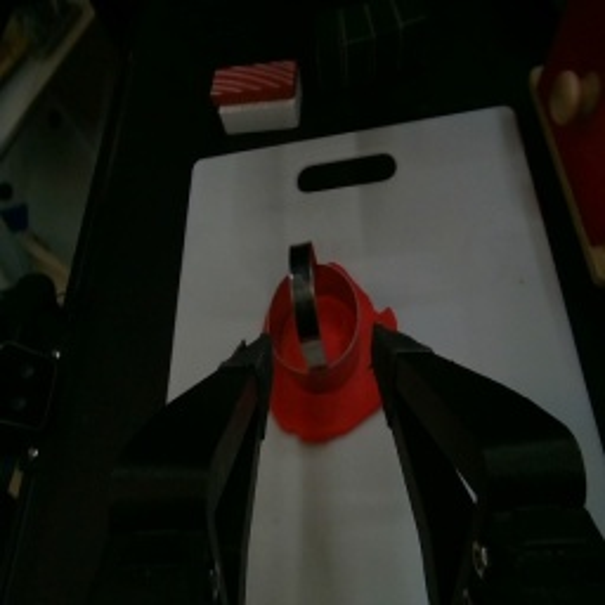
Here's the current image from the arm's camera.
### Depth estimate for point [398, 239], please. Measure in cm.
30.8 centimetres

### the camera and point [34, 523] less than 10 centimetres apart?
No

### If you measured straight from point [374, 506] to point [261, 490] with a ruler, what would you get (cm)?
7.6 centimetres

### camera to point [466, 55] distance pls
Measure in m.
0.385 metres

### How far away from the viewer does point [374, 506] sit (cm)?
23.1 centimetres

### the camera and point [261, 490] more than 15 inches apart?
No

